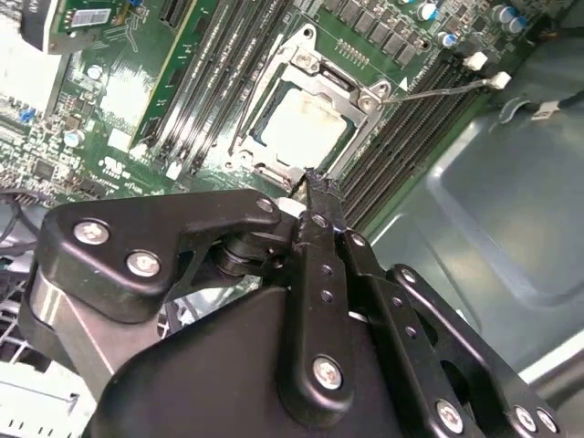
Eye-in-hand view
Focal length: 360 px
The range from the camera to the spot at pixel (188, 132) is 8.9 inches.
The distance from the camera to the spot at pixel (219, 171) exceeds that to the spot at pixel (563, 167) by 2.9 inches.
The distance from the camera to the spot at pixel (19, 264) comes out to 10.8 inches.
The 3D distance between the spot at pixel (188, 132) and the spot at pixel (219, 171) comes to 1.3 inches.
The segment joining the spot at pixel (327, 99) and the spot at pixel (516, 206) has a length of 4.7 inches.
